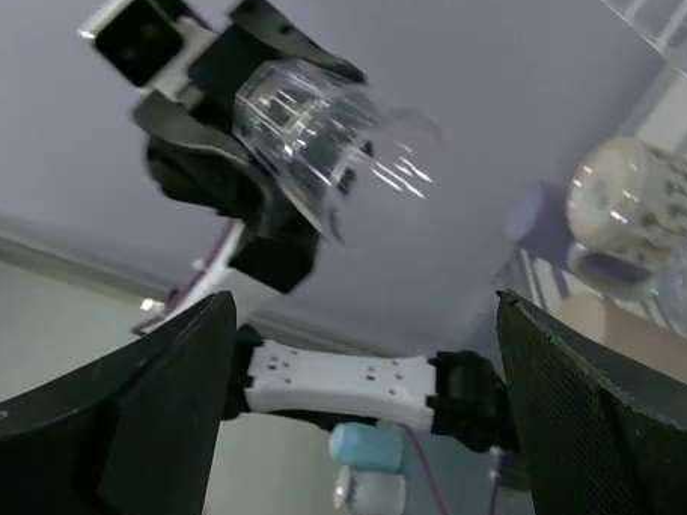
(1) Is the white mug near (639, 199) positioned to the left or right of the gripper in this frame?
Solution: right
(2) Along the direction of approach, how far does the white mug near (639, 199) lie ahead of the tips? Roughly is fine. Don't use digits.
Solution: one hundred seventy-four millimetres
